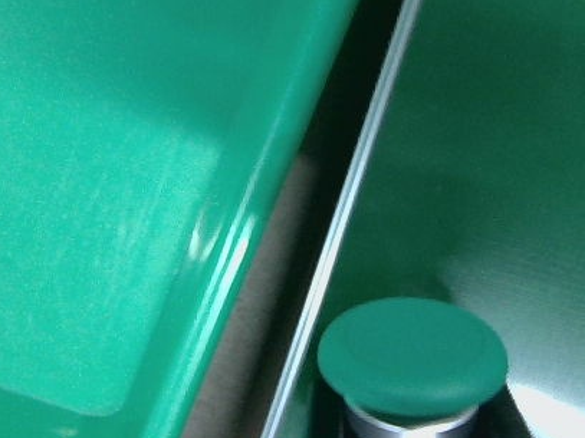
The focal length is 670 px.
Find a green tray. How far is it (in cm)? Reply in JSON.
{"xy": [122, 12], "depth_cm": 20.6}
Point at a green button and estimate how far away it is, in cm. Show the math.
Position in the image: (398, 356)
Endpoints: (318, 357), (506, 357)
Span in the image = 506 - 318 = 188 px
Real span ≈ 4.0 cm
Depth = focal length · real span / span in the image = 670 · 4.0 / 188 = 14.3 cm
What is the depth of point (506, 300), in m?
0.167
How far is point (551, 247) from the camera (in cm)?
16.5
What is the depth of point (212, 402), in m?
0.238
